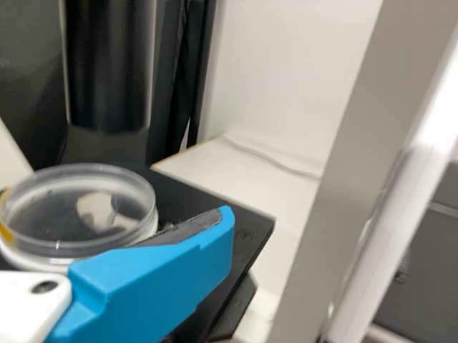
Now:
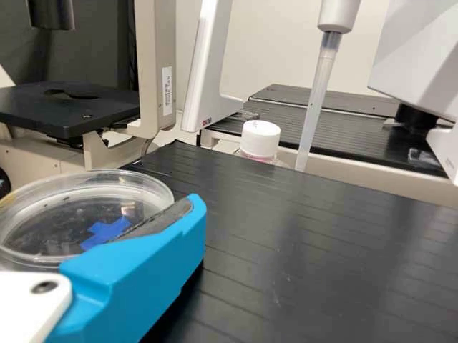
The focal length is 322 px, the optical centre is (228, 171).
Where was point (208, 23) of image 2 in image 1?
[439, 156]
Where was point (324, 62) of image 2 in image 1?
out of view
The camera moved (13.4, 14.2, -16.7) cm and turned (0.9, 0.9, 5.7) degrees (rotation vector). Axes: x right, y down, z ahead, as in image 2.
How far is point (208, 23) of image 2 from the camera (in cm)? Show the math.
Same point in image 1: (439, 156)
Lens distortion: small
Corrected for the turn = (439, 156) rotated by (-0.9, -0.9, -5.7) degrees = (429, 141)
Shift in x = 429 - 208 = 221 px
Pixels from centre = 429 - 228 = 201 px
Depth = (focal length · move right - pixels from centre · move ahead) / shift = (322 · 13.4 - 201 · (-16.7)) / 221 = (4314.8 - (-3356.7)) / 221 = 7671.5 / 221 = 34.7 cm
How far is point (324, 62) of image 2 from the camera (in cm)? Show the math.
Same point in image 1: out of view, so can't triangulate
Estimated depth ≈ 33.0 cm
